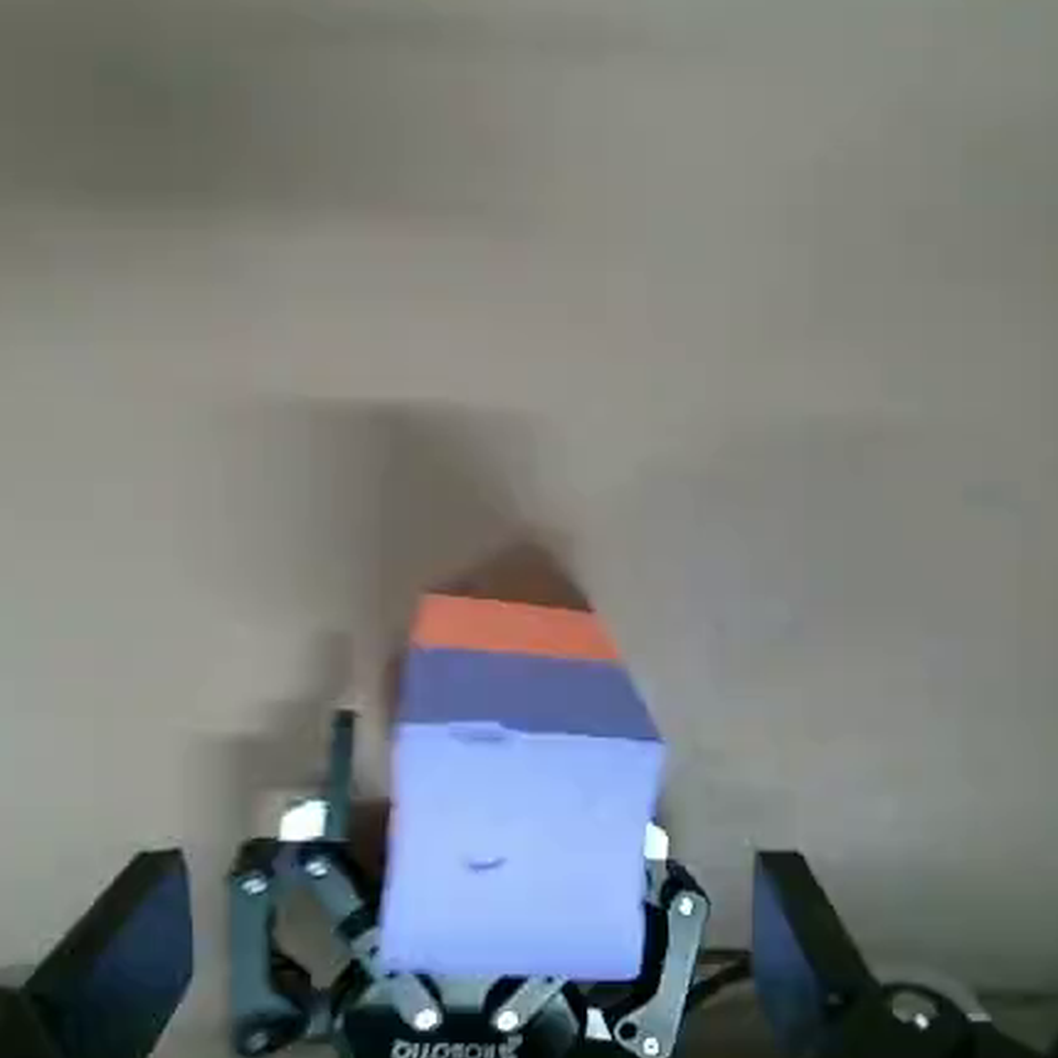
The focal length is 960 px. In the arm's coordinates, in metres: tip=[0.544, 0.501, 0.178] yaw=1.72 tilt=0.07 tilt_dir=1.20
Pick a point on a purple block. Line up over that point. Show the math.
Purple block: pixel (531, 755)
Going straight down, the gripper lands at: (477, 760)
Error right in the picture: about 0.011 m
Error up in the picture: about 0.000 m
Picture right, in the arm's axes = (cos(yaw), sin(yaw)) = (cos(1.72), sin(1.72)) = (-0.149, 0.989)
Picture up, in the arm's axes = (-sin(yaw), cos(yaw)) = (-0.989, -0.149)
Move = error right * picture right + error up * picture up = 0.011 * (-0.149, 0.989) + 0.000 * (-0.989, -0.149) = (-0.002, 0.011) m
Target = tip + move = (0.544, 0.501) + (-0.002, 0.011) = (0.542, 0.512) m
Length of the move = sqrt((-0.002)^2 + 0.011^2) = 0.011 m
Lined up before the move (within 0.02 m)? 0.011 < 0.02, so yes
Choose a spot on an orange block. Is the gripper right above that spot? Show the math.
Orange block: pixel (469, 625)
Going straight down, the gripper lands at: (477, 760)
Error right in the picture: about -0.002 m
Error up in the picture: about 0.006 m
Picture right, in the arm's axes = (cos(yaw), sin(yaw)) = (cos(1.72), sin(1.72)) = (-0.149, 0.989)
Picture up, in the arm's axes = (-sin(yaw), cos(yaw)) = (-0.989, -0.149)
Move = error right * picture right + error up * picture up = -0.002 * (-0.149, 0.989) + 0.006 * (-0.989, -0.149) = (-0.006, -0.003) m
Target = tip + move = (0.544, 0.501) + (-0.006, -0.003) = (0.538, 0.498) m
Length of the move = sqrt((-0.006)^2 + (-0.003)^2) = 0.007 m
Lined up (within 0.02 m)? 0.007 < 0.02, so yes
